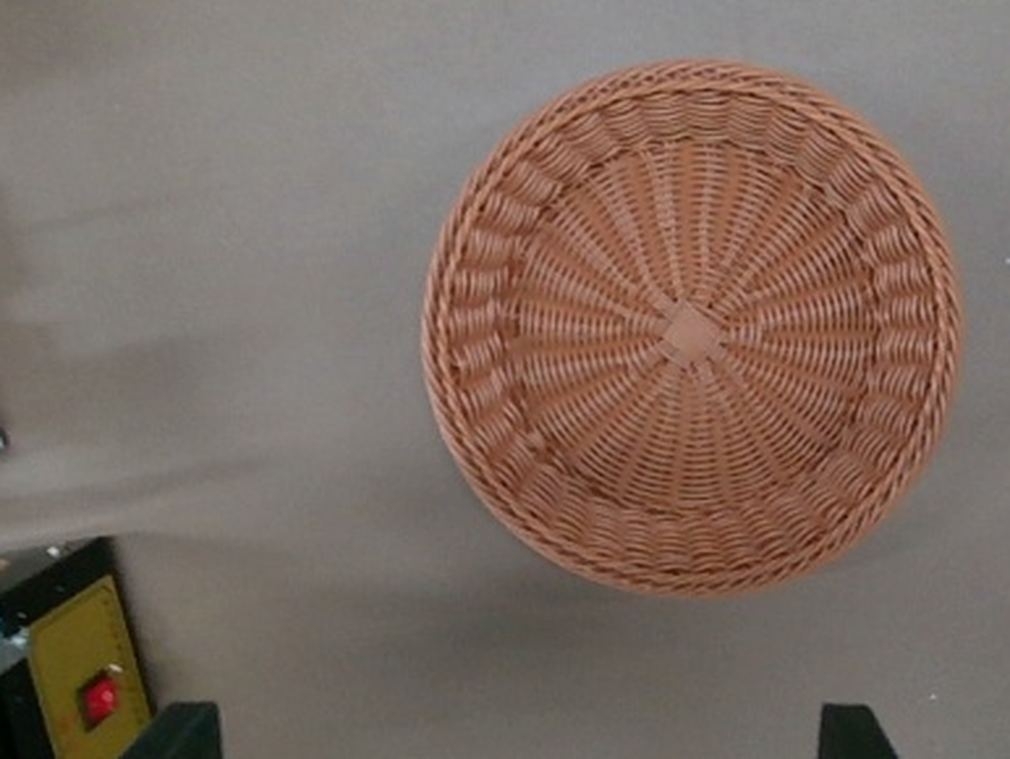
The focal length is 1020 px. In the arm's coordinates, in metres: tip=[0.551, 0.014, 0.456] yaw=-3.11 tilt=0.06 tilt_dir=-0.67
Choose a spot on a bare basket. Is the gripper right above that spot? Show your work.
Bare basket: at (692, 323)
Going straight down, the gripper lands at: (612, 388)
Offset right in the picture ≈ 0.047 m
Offset up in the picture ≈ 0.039 m
Picture right, in the arm's axes = (cos(yaw), sin(yaw)) = (cos(-3.11), sin(-3.11)) = (-1.000, -0.032)
Picture up, in the arm's axes = (-sin(yaw), cos(yaw)) = (0.032, -1.000)
Move = offset right * picture right + offset up * picture up = 0.047 * (-1.000, -0.032) + 0.039 * (0.032, -1.000) = (-0.046, -0.041) m
Target = tip + move = (0.551, 0.014) + (-0.046, -0.041) = (0.505, -0.027) m
Length of the move = sqrt((-0.046)^2 + (-0.041)^2) = 0.062 m
Lined up (within 0.02 m)? 0.062 >= 0.02, so no
